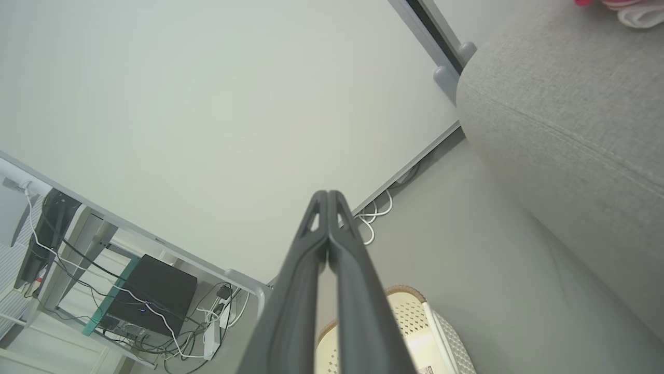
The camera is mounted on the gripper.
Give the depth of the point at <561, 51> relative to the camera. 22.9cm.
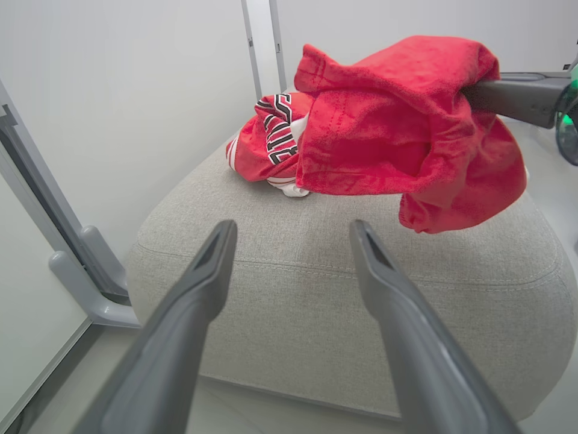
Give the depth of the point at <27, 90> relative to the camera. 49.4cm.
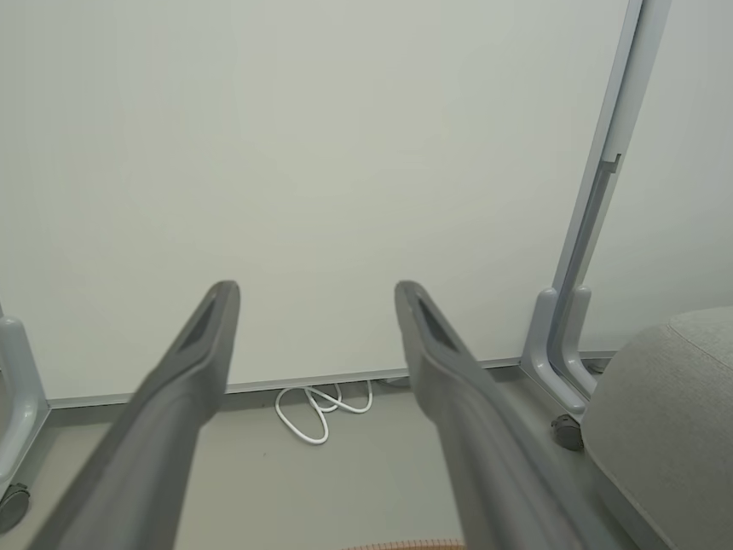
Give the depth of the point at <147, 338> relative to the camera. 66.8cm.
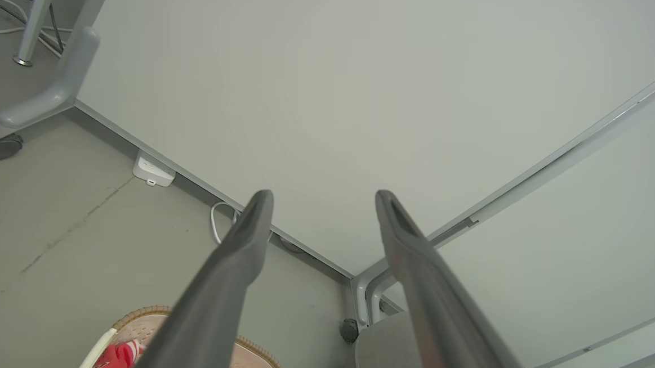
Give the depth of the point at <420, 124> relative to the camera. 64.9cm.
